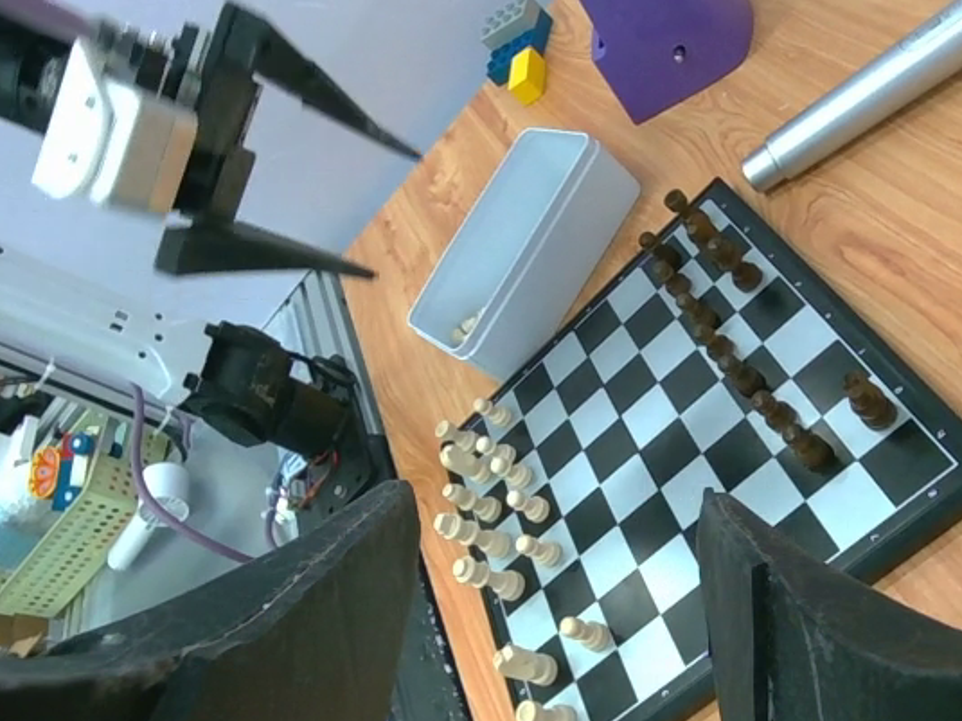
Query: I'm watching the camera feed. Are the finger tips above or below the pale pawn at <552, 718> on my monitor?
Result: Above.
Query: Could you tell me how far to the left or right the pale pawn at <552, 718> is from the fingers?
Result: 1.1 centimetres left.
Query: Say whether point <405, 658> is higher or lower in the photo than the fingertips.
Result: Lower.
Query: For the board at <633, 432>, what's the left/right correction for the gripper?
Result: 3.4 centimetres right.
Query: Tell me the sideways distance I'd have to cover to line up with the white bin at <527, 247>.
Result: 3.7 centimetres left.
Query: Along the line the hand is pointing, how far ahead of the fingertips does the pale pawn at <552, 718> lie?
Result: Around 5.1 centimetres.
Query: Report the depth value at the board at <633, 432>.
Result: Around 46.8 centimetres.
